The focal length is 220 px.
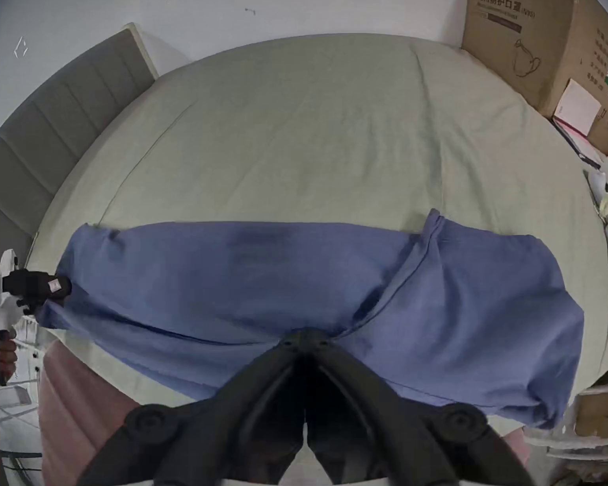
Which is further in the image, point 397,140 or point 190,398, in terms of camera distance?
point 397,140

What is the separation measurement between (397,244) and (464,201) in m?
0.104

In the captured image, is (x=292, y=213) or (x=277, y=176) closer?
(x=292, y=213)

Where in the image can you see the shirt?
[252, 284]

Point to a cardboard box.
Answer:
(548, 39)

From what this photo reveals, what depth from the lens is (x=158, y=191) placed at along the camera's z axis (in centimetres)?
27.2

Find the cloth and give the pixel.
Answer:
(296, 283)

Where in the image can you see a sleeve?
(498, 303)

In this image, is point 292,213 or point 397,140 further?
point 397,140

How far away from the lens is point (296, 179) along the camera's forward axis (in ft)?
0.780

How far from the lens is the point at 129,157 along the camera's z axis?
1.156 feet

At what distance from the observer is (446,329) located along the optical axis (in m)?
0.136

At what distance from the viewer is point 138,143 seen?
37.3cm

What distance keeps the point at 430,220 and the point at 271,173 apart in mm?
177

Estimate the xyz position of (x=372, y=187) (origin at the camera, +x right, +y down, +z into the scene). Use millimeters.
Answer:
(71, -57, 219)

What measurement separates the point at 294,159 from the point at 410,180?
13.5 cm

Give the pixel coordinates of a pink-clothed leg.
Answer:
(77,407)

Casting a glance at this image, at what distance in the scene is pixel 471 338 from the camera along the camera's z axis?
0.419ft

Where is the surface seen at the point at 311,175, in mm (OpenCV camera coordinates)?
(9, -74, 238)

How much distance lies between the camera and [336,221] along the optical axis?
0.205 metres

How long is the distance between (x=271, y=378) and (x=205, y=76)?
0.782 meters

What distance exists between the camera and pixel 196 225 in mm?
222
